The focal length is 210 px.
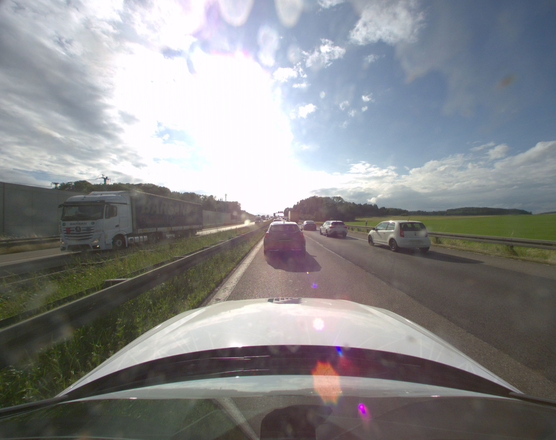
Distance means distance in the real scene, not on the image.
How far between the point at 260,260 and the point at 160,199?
48.3 feet

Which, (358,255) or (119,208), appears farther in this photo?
(119,208)

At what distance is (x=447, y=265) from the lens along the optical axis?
676 centimetres

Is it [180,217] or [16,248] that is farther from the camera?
[180,217]

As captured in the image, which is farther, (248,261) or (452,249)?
(452,249)

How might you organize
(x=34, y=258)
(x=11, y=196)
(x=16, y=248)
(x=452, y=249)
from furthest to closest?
1. (x=11, y=196)
2. (x=16, y=248)
3. (x=34, y=258)
4. (x=452, y=249)

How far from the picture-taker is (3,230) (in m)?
18.8

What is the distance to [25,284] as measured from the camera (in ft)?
11.1

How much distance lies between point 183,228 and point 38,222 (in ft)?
48.1

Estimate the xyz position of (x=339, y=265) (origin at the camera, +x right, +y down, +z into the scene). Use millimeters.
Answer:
(1920, 1524, 6946)

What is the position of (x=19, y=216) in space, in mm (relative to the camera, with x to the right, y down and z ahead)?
(-25178, -203, 19953)

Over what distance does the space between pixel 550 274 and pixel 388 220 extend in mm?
5561

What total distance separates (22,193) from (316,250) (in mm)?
29027

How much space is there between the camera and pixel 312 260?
7810mm

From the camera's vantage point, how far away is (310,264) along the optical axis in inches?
279

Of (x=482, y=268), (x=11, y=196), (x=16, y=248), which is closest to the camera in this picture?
(x=482, y=268)

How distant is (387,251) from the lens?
387 inches

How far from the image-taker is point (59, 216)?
23616 millimetres

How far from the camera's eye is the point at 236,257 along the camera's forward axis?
7.99m

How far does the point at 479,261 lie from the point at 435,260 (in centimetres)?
143

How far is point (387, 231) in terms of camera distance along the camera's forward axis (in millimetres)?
10353

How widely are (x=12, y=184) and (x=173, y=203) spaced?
582 inches

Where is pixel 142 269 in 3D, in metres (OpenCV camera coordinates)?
(-2.59, 0.93, 3.86)
